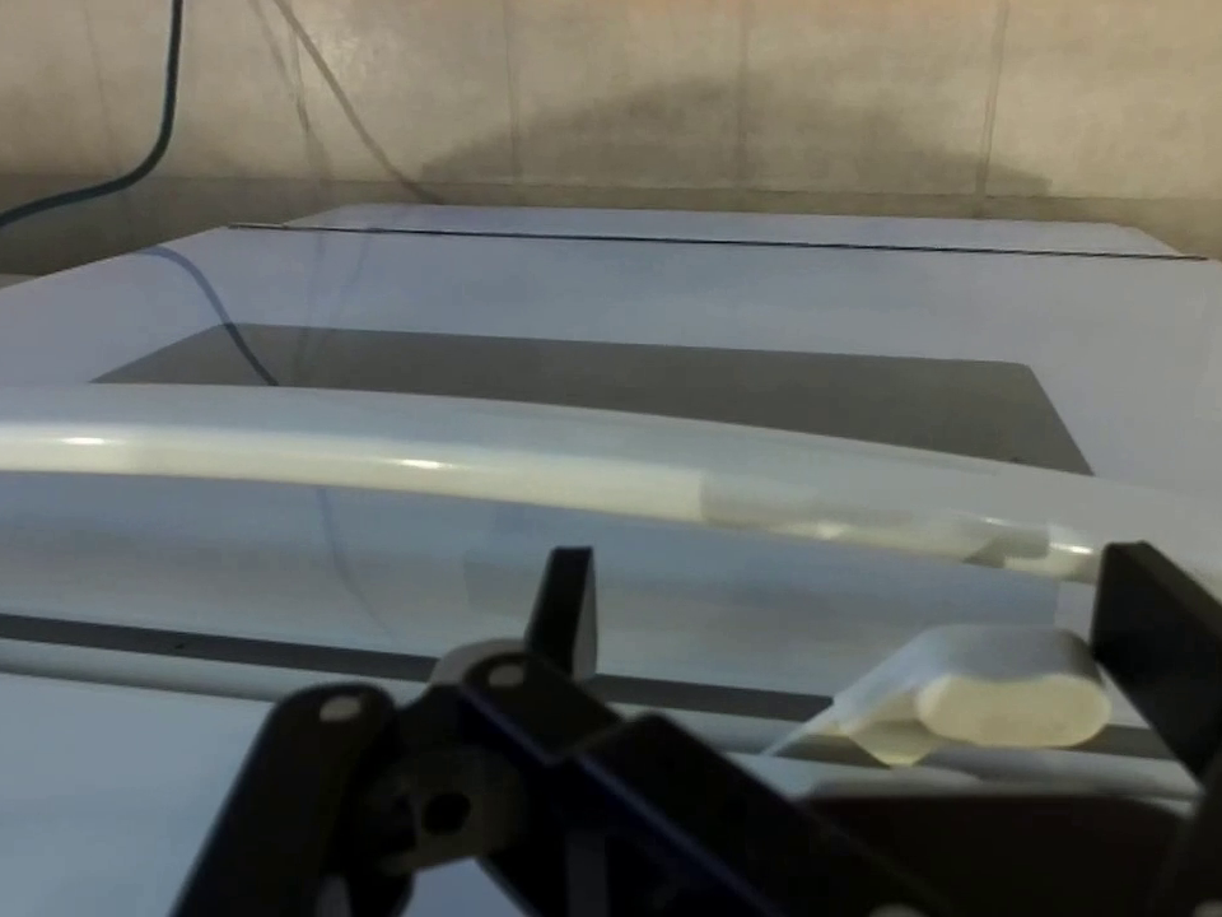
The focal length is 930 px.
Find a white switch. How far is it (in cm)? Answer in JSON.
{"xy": [1004, 707], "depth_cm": 15.8}
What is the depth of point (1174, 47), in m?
0.849
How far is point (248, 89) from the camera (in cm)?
99.9
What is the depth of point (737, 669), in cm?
21.7
